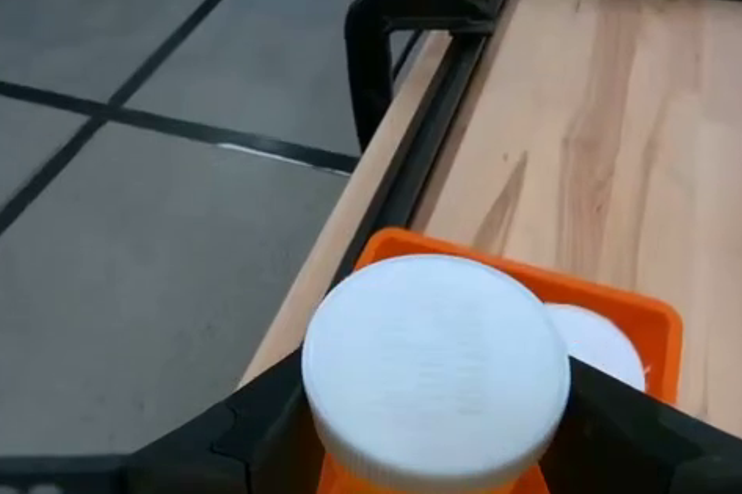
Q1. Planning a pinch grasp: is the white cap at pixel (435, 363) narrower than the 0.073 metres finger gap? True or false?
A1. true

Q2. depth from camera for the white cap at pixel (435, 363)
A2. 0.077 metres

